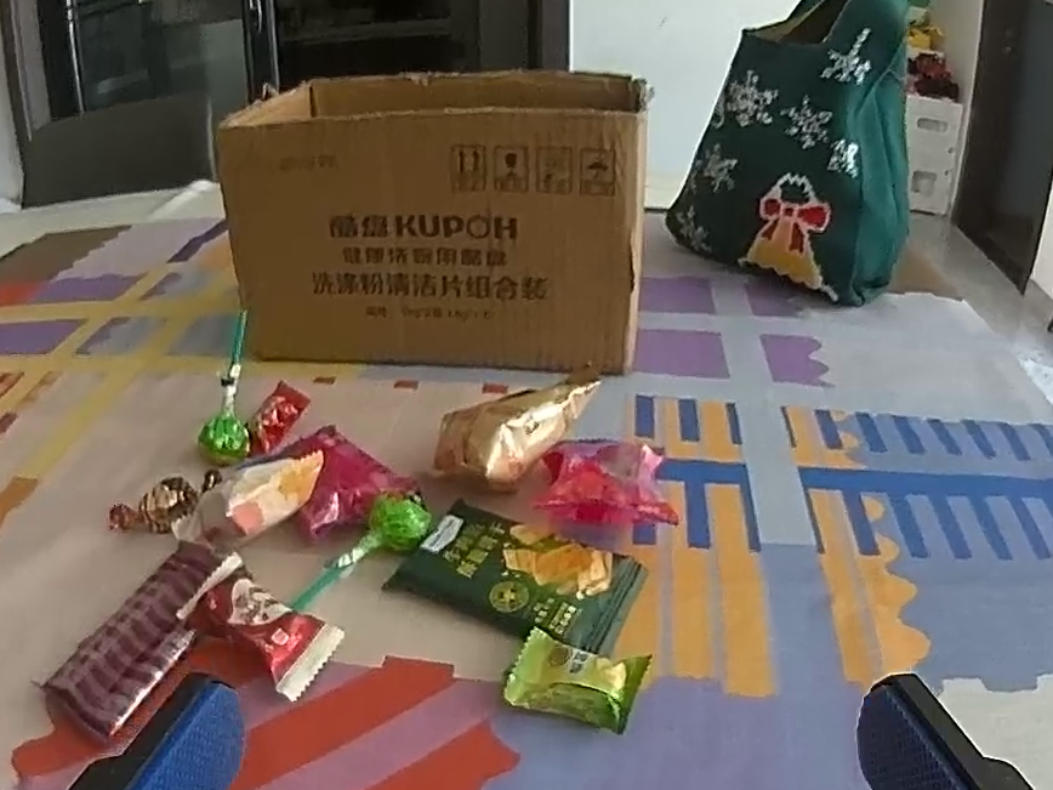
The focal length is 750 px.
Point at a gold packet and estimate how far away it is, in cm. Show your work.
Position in the image: (512, 436)
Opposite edges: (510, 393), (526, 473)
Size in pixels = √((526 - 510)² + (473 - 393)²) = 82 px
Real size ≈ 3.5 cm
Distance = focal length · real size / size in pixels = 750 · 3.5 / 82 = 32.0 cm
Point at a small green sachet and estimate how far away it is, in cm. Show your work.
Position in the image: (575, 678)
Opposite edges: (511, 666), (636, 696)
Size in pixels = √((636 - 511)² + (696 - 666)²) = 129 px
Real size ≈ 4.4 cm
Distance = focal length · real size / size in pixels = 750 · 4.4 / 129 = 25.6 cm
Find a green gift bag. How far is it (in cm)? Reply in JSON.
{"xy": [809, 165], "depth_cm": 46.8}
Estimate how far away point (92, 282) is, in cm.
58.8
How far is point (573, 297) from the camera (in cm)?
39.6
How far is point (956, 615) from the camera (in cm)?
27.2
